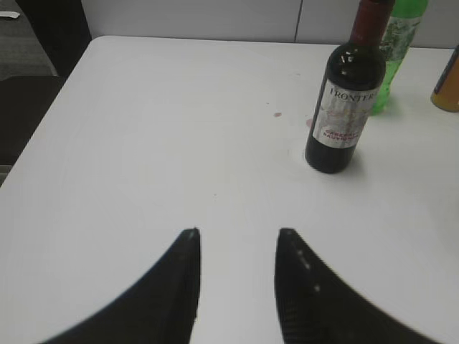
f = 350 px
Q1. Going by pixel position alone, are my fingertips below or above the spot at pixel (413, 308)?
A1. Above.

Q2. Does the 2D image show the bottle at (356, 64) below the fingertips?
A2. No.

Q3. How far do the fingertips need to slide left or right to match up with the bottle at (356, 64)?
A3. Right by 0.118 meters.

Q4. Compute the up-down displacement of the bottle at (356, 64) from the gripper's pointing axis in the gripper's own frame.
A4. Up by 0.040 meters.

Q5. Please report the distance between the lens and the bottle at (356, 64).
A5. Approx. 0.347 meters.

